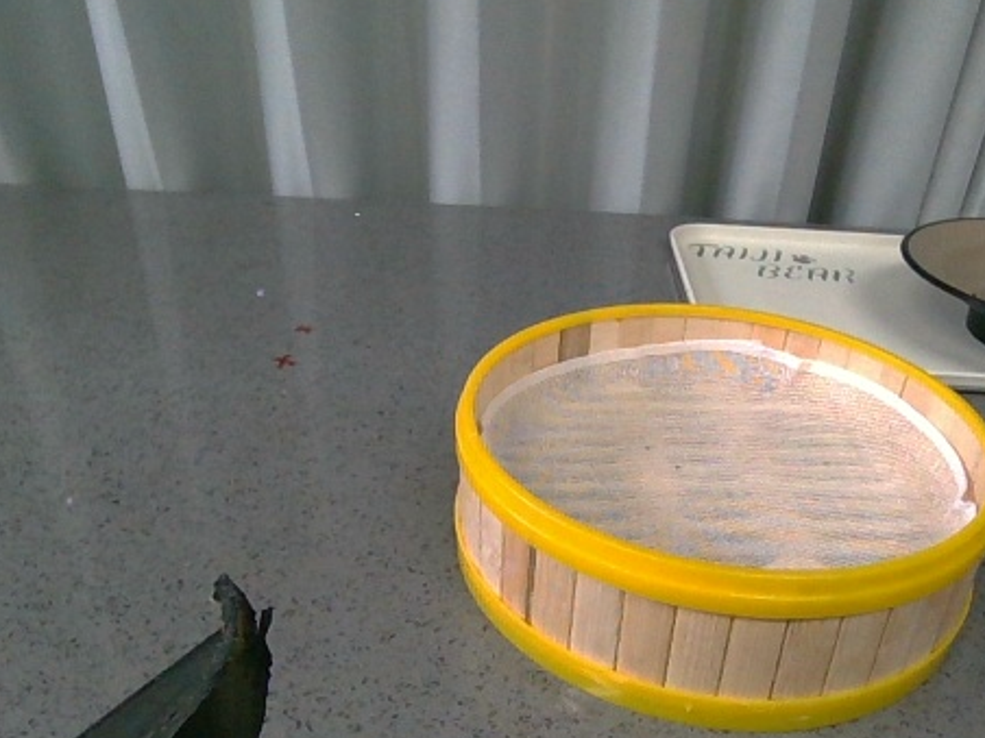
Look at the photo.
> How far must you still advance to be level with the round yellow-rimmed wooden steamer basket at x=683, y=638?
13.9 cm.
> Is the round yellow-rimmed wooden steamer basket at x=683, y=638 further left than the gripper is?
No.
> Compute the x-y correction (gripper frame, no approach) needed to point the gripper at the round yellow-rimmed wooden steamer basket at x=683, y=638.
3.7 cm right, 12.0 cm down.
